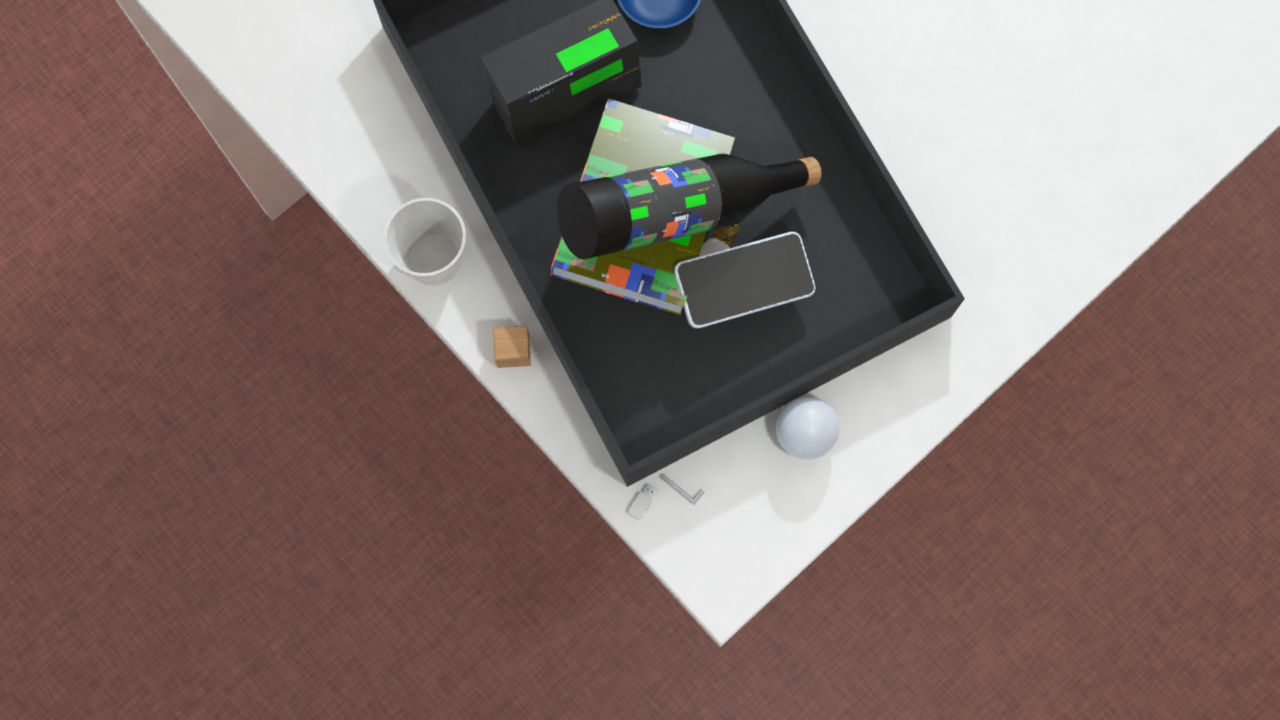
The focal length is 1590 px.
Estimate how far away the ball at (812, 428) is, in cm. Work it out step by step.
Actual size: about 6.5 cm
Endpoints: (776, 428), (839, 428)
Size in pixels = 839 - 776 = 63 px
Depth = focal length * actual size / size in pixels = 1590 * 6.5 / 63 = 164.0 cm
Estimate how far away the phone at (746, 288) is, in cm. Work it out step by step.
Actual size: about 7.1 cm
Endpoints: (735, 247), (753, 311)
Size in pixels = sqrt((753 - 735)^2 + (311 - 247)^2) = 66 px
Depth = focal length * actual size / size in pixels = 1590 * 7.1 / 66 = 171.0 cm
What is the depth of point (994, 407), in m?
2.646
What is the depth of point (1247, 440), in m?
2.632
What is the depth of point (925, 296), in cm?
173.5
